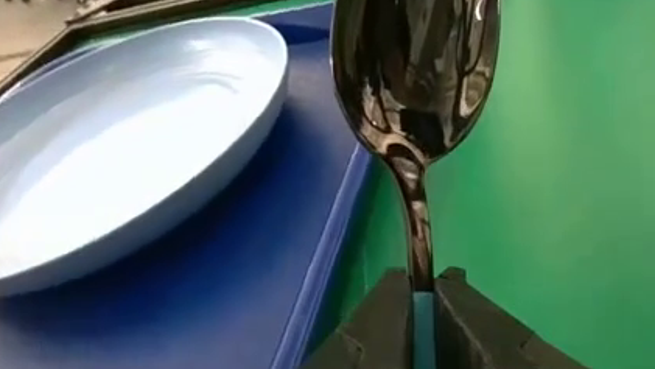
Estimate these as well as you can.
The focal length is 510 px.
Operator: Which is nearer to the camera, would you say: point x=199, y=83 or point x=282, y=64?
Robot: point x=282, y=64
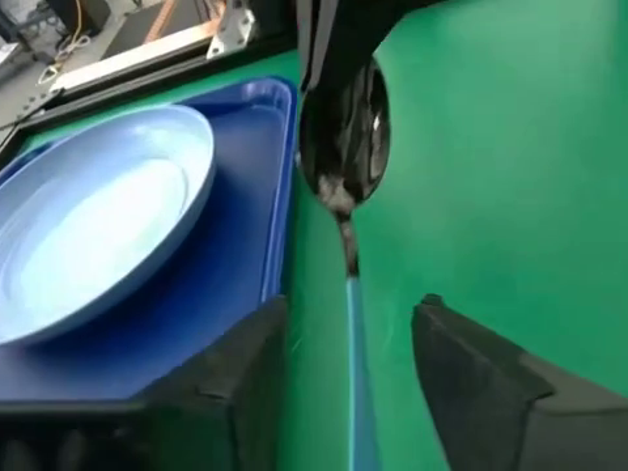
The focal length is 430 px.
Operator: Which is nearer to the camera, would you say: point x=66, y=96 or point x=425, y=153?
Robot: point x=425, y=153
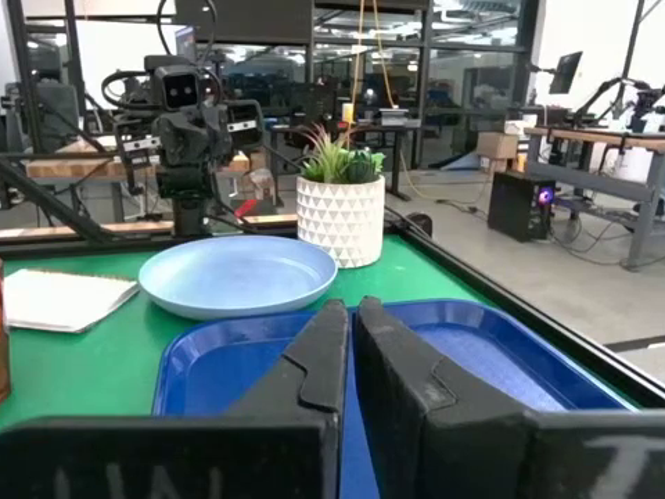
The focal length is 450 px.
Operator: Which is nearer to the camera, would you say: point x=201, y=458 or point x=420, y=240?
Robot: point x=201, y=458
